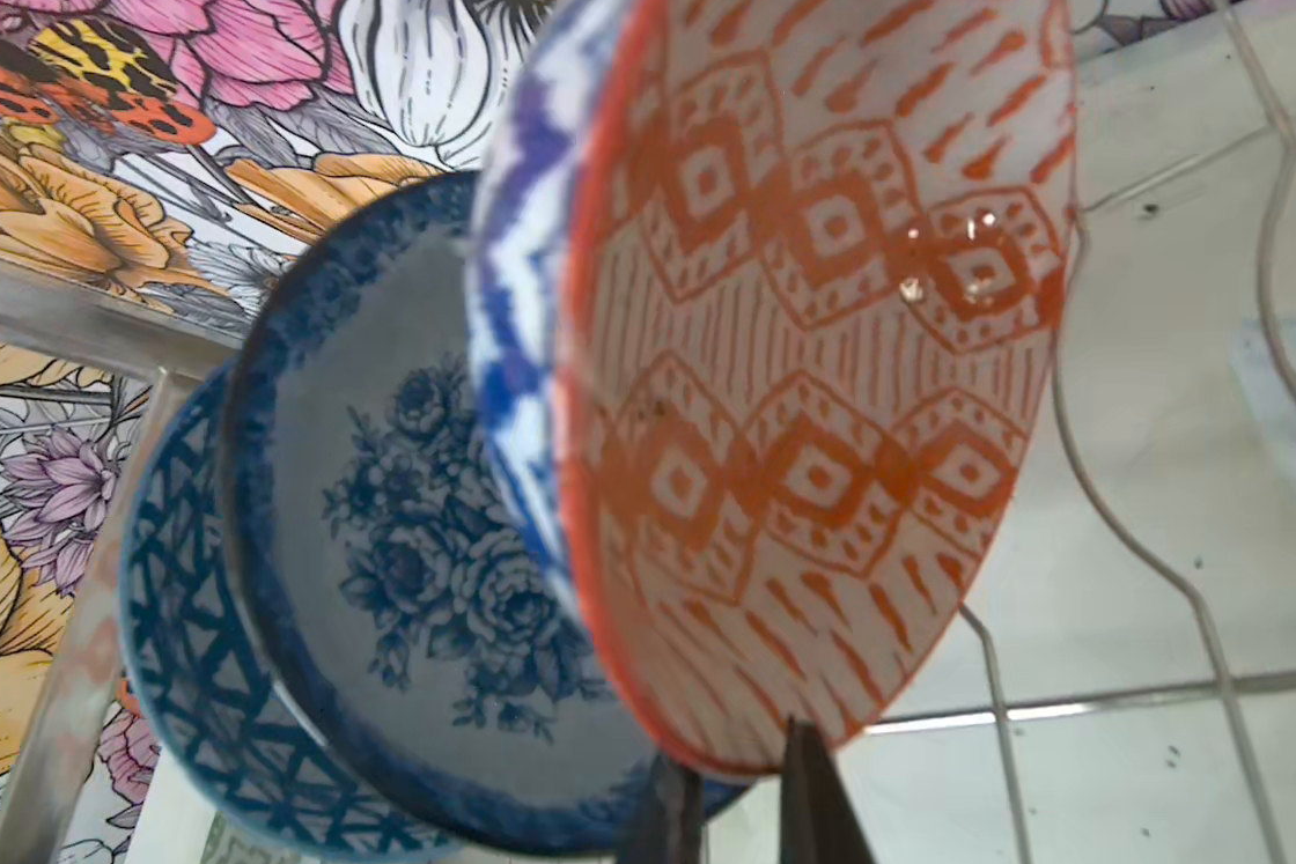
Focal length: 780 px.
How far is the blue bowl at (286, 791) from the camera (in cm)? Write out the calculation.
Actual size ≈ 7.9 cm
Opposite edges: (149, 467), (339, 862)
Apparent size = √((339 − 149)² + (862 − 467)²) = 438 px
Depth = focal length × actual size / apparent size = 780 × 7.9 / 438 = 14.1 cm
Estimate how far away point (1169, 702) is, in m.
0.155
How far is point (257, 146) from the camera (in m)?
0.370
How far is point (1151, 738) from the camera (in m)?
0.155
